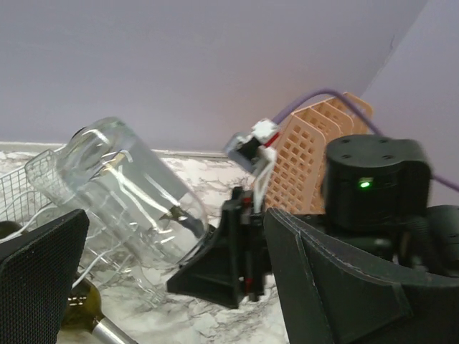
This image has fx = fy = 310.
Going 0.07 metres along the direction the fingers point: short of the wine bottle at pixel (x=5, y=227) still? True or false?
true
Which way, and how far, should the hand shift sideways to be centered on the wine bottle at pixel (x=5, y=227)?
left 27.8 centimetres
